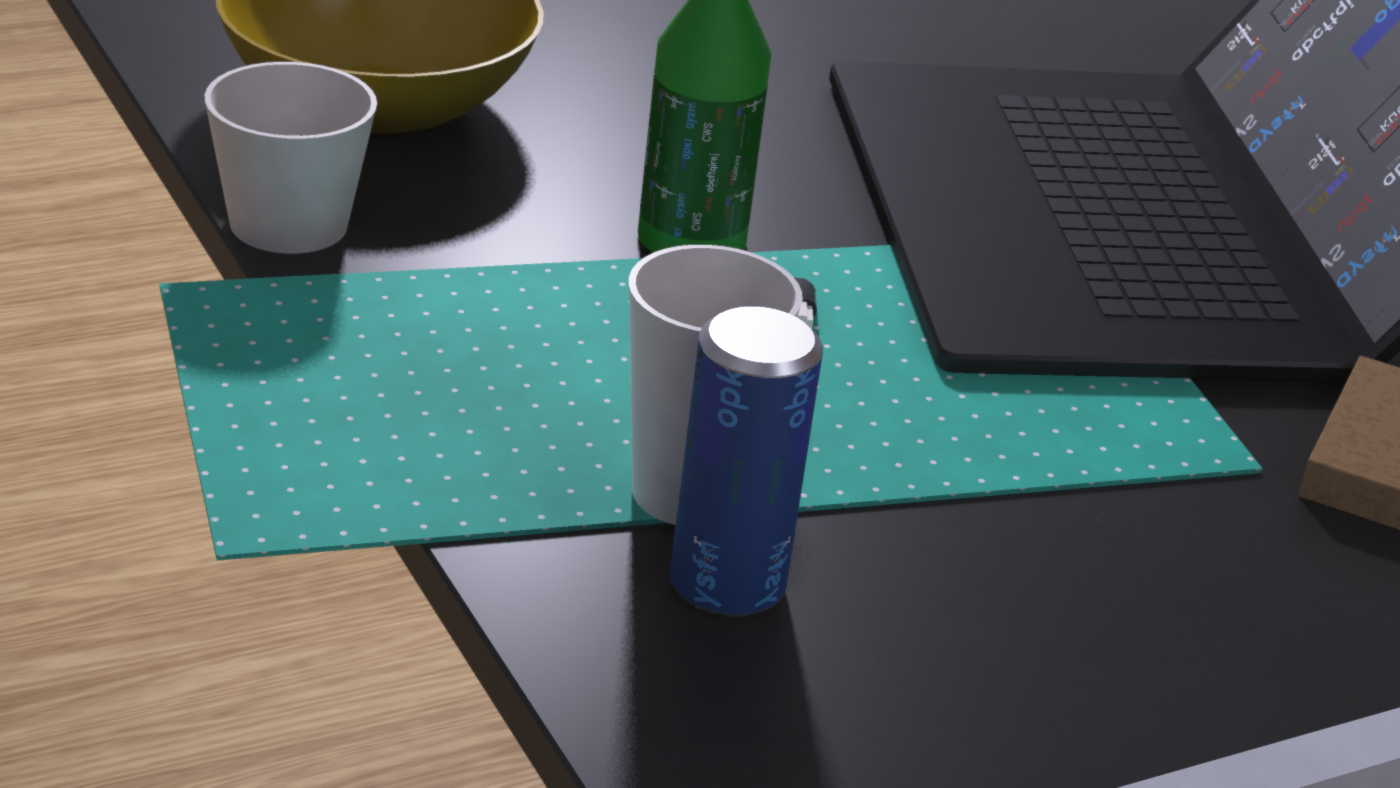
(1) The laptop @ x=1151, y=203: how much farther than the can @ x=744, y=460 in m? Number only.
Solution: 0.40
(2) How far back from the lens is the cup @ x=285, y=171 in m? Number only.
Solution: 1.30
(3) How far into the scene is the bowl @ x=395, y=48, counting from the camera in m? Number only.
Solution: 1.55
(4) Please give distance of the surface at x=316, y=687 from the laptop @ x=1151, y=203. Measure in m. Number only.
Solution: 1.09
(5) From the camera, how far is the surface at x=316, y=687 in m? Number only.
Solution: 2.28
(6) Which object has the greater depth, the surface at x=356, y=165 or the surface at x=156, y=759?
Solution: surface at x=156, y=759
